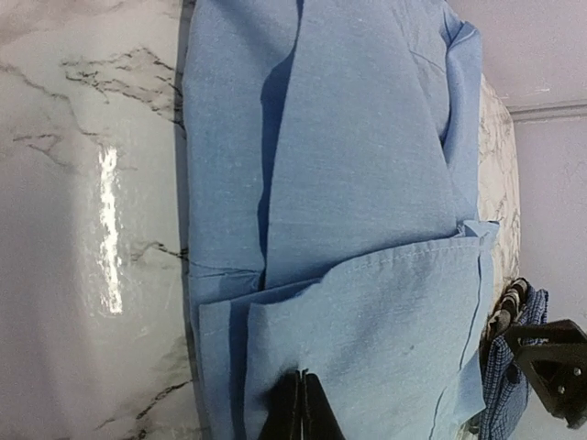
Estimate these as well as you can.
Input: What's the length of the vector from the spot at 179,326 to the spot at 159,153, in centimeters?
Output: A straight line from the spot at 179,326 to the spot at 159,153 would be 5.3 centimetres long.
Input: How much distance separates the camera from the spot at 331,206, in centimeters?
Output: The distance between the camera and the spot at 331,206 comes out to 10.5 centimetres.
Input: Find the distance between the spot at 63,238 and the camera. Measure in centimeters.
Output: Measured from the camera, the spot at 63,238 is 6.5 centimetres away.
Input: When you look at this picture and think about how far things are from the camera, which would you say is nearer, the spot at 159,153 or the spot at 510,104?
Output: For the spot at 159,153 versus the spot at 510,104, closer to the camera is the spot at 159,153.
